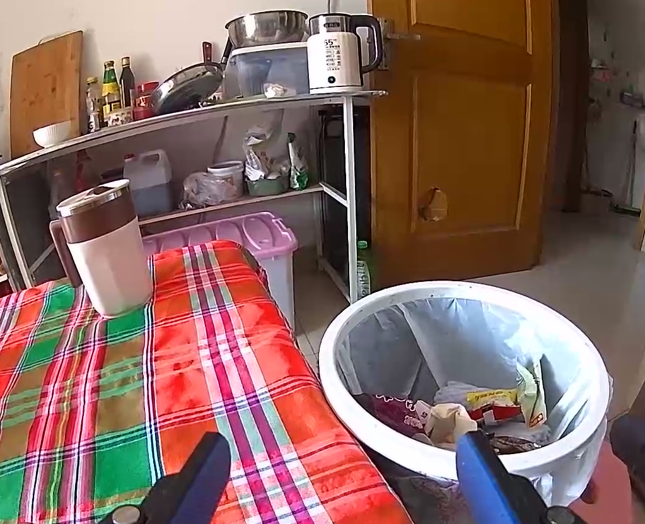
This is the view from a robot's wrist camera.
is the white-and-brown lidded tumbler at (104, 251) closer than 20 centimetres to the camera no
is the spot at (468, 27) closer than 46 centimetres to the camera no
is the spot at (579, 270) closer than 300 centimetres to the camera yes
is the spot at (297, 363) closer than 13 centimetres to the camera no
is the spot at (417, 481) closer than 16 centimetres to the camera no
